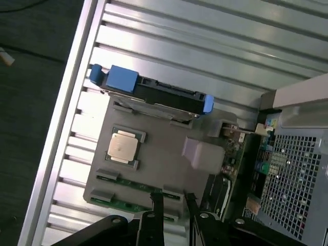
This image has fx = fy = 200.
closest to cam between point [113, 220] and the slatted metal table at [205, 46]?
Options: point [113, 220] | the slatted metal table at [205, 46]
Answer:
point [113, 220]
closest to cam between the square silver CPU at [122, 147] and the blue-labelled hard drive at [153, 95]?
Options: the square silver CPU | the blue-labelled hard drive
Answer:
the blue-labelled hard drive
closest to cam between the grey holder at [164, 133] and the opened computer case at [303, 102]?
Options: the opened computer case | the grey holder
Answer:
the opened computer case
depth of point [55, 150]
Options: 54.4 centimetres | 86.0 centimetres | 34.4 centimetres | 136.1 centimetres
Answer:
34.4 centimetres
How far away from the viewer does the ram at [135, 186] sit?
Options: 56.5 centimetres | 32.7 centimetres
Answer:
32.7 centimetres
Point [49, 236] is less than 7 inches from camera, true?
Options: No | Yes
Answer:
No
